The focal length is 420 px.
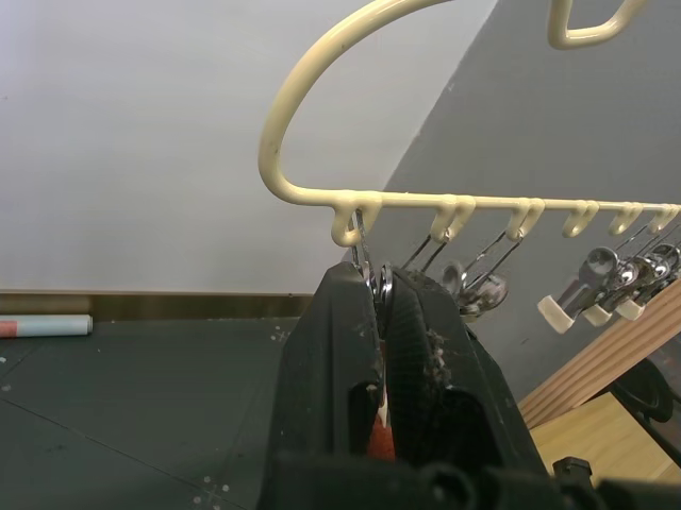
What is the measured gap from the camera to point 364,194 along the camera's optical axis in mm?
108

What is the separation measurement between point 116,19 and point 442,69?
2.016 feet

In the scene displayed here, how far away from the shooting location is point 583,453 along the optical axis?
1.314 feet

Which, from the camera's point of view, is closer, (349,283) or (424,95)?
(349,283)

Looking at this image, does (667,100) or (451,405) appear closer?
(451,405)

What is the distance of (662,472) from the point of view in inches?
16.12

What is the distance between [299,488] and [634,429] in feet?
1.740

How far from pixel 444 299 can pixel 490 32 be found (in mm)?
919

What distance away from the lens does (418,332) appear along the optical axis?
0.233ft

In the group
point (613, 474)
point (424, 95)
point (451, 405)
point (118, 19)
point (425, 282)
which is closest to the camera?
point (451, 405)

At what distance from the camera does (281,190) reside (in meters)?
0.114

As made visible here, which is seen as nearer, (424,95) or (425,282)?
(425,282)

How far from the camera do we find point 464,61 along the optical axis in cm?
87.6

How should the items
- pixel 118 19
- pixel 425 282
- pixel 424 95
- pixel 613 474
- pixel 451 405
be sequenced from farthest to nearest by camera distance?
pixel 424 95 > pixel 118 19 > pixel 613 474 > pixel 425 282 > pixel 451 405

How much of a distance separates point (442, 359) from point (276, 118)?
6.9cm

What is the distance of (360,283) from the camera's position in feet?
0.277

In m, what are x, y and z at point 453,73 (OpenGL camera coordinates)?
(0.248, 0.388, -0.895)

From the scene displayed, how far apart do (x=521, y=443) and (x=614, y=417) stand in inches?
19.38

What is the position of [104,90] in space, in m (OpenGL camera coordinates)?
(-0.361, 0.253, -0.644)

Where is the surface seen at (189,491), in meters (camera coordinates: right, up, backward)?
(-0.299, -0.479, -0.840)

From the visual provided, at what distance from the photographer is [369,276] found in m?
0.098

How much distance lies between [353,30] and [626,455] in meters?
0.497

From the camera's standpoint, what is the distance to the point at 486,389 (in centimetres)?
6.3
